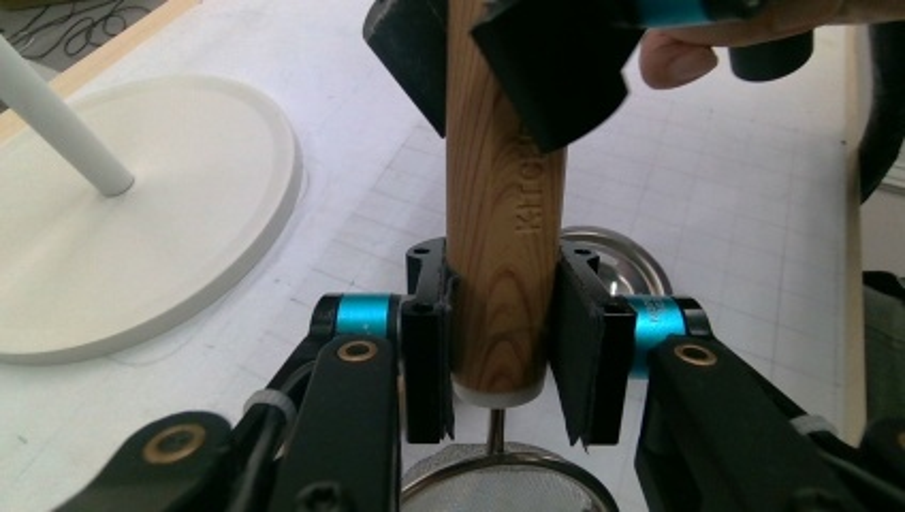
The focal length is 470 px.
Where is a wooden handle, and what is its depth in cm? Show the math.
Position in the image: (504, 178)
Edge pixels: (449, 203), (560, 203)
Size in the image = 560 - 449 = 111 px
Physical size ≈ 2.0 cm
Depth = focal length × physical size / size in the image = 470 × 2.0 / 111 = 8.5 cm
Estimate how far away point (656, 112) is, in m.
0.292
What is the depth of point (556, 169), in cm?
8.2
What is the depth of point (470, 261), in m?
0.080
